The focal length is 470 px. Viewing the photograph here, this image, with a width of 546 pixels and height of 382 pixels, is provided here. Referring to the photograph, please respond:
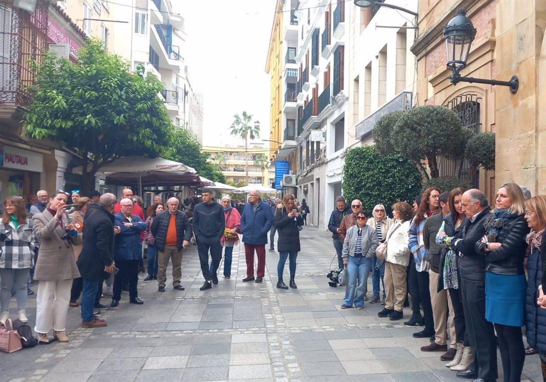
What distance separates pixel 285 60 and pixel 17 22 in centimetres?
3184

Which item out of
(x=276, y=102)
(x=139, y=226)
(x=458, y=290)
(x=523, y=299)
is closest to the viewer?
(x=523, y=299)

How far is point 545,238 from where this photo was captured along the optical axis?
3.47 meters

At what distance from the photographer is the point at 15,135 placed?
13.1 m

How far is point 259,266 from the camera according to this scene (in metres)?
9.91

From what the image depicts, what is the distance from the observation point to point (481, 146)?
8094 mm

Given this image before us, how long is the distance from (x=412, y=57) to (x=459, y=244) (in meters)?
10.4

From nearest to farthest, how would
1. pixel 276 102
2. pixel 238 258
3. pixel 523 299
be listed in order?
pixel 523 299 < pixel 238 258 < pixel 276 102

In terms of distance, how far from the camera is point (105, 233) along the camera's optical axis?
6.47 metres

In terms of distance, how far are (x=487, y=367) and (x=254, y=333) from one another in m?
2.92

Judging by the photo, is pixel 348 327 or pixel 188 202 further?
pixel 188 202

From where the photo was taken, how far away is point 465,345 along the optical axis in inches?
189

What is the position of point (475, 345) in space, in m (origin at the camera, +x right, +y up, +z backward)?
(1.95, -1.49, -4.55)

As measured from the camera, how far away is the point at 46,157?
15.5 m

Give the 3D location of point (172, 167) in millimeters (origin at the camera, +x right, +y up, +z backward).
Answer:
(-2891, 675, -13633)

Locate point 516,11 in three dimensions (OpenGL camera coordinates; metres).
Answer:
(3.61, 2.67, -7.03)

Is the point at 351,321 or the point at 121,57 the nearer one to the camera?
the point at 351,321

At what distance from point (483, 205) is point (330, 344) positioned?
2529mm

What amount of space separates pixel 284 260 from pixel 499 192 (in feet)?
18.0

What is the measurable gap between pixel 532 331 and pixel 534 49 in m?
4.49

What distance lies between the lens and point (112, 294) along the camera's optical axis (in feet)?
27.6

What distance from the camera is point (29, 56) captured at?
12.9 metres

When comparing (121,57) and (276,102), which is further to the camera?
(276,102)
